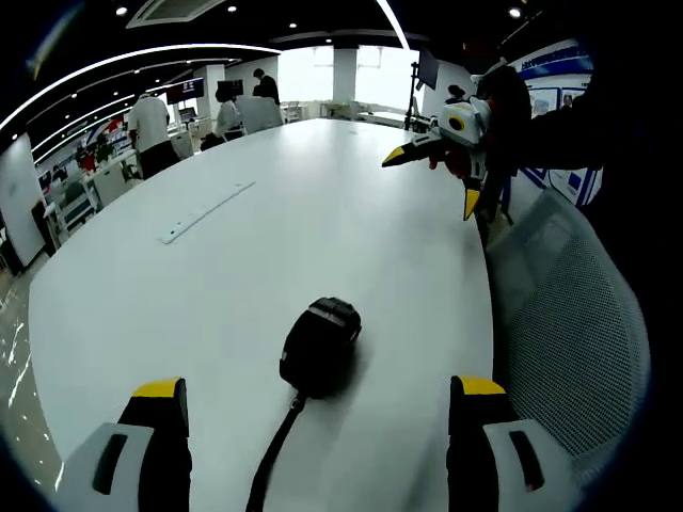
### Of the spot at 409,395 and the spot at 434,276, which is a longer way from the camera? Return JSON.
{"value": "spot at 434,276"}

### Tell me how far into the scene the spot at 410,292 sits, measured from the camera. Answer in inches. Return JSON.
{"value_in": 11.7}

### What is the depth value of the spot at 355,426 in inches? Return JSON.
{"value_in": 7.0}

